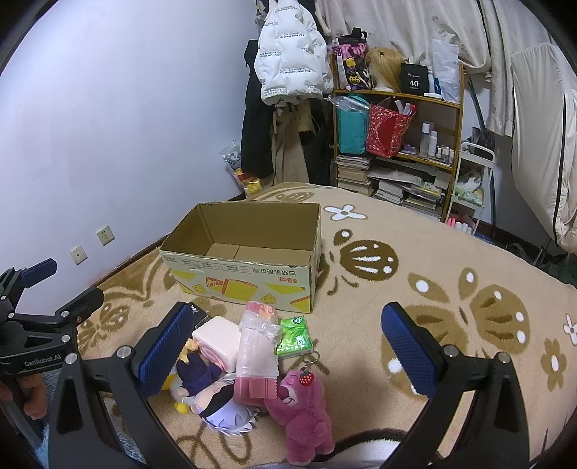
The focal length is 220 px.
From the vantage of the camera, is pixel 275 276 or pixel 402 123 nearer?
pixel 275 276

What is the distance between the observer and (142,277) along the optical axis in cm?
43.6

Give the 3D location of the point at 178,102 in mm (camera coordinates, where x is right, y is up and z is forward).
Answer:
(-615, 764, 961)

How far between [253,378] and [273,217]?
277mm

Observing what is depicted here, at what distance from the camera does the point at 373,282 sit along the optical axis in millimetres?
369

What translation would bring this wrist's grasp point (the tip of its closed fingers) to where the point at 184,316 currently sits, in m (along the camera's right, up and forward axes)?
(-0.049, 0.001, -0.039)

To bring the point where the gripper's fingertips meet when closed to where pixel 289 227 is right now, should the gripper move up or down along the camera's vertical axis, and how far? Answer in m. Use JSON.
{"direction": "up", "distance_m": 0.058}

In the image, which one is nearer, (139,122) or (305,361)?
(305,361)

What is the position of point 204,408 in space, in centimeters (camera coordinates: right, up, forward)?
(-9.2, -18.6, 18.0)

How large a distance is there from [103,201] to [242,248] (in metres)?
0.981

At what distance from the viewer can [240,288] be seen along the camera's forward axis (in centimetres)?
32.5

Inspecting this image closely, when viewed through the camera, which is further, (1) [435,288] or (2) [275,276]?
(1) [435,288]

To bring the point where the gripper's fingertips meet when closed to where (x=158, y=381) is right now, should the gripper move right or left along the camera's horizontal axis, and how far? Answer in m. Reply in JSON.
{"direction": "left", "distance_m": 0.050}

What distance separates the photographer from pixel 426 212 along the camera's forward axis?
3.542 feet

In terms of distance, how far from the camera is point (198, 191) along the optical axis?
1.300 meters

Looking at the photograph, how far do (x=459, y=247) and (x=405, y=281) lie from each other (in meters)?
0.203

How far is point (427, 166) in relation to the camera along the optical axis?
3.201 feet

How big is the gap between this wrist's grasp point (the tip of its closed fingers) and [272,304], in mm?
219

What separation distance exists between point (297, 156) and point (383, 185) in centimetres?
53.1

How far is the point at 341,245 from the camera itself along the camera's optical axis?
0.453 metres

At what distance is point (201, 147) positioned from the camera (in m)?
1.188

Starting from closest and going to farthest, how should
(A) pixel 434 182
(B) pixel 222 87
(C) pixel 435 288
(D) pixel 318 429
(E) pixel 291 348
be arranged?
(D) pixel 318 429 → (E) pixel 291 348 → (C) pixel 435 288 → (A) pixel 434 182 → (B) pixel 222 87

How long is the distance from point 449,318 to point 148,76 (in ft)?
4.890

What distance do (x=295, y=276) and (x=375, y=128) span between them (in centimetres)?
97.8

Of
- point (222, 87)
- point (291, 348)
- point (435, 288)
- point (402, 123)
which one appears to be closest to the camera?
point (291, 348)

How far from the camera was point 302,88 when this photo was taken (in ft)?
2.644

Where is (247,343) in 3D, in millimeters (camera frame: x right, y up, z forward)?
(-49, -126, 244)
